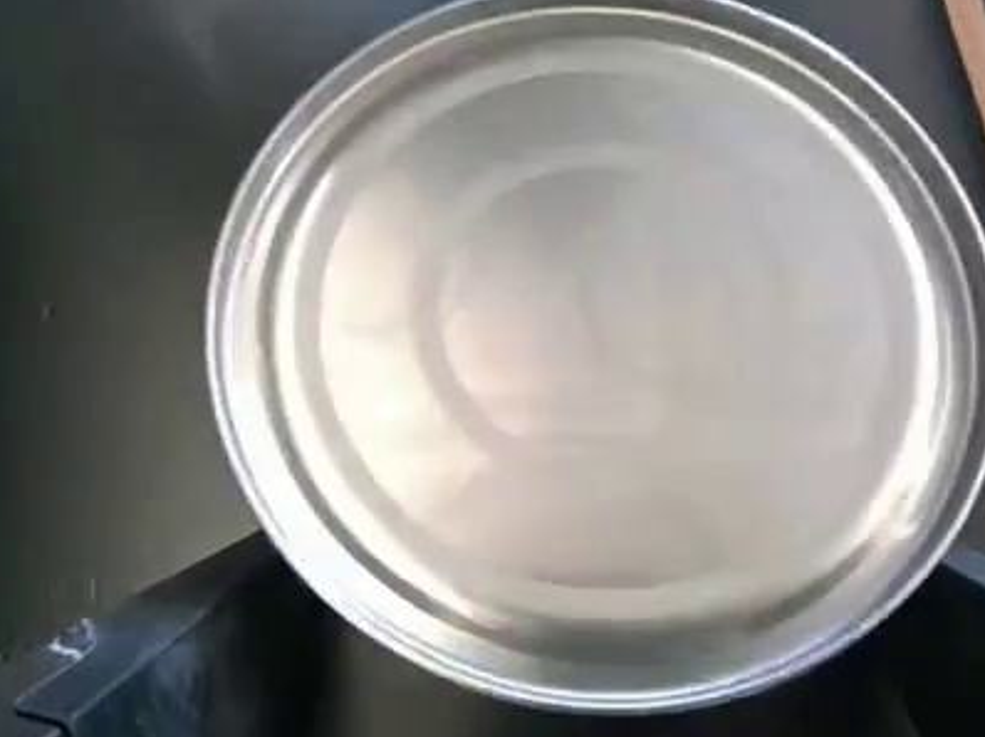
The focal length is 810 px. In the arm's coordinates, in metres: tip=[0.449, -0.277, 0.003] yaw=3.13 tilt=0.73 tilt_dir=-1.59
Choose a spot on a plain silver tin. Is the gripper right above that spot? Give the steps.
Plain silver tin: at (607, 327)
Where the gripper would land: (609, 569)
Gap right in the image ≈ -0.002 m
Gap up in the image ≈ 0.019 m
Image right, in the arm's axes = (cos(yaw), sin(yaw)) = (cos(3.13), sin(3.13)) = (-1.000, 0.012)
Image up, in the arm's axes = (-sin(yaw), cos(yaw)) = (-0.012, -1.000)
Move = gap right × image right + gap up × image up = -0.002 × (-1.000, 0.012) + 0.019 × (-0.012, -1.000) = (0.002, -0.019) m
New position = tip + move = (0.449, -0.277) + (0.002, -0.019) = (0.451, -0.296) m
Distance to move = √(0.002² + (-0.019)²) = 0.019 m
Lined up (within 0.02 m)? 0.019 < 0.02, so yes
